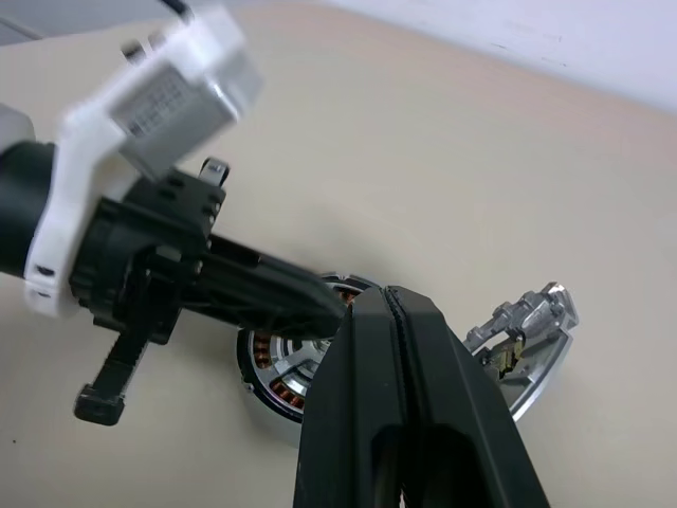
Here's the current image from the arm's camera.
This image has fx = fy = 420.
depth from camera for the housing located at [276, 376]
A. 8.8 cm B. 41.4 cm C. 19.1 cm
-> C. 19.1 cm
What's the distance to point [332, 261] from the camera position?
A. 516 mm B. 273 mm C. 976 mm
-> B. 273 mm
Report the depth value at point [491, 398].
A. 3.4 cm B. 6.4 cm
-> B. 6.4 cm
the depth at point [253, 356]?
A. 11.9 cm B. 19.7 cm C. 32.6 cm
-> B. 19.7 cm
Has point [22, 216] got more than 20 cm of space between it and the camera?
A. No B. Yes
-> A. No
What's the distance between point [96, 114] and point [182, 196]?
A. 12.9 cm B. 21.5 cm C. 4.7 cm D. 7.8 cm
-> C. 4.7 cm
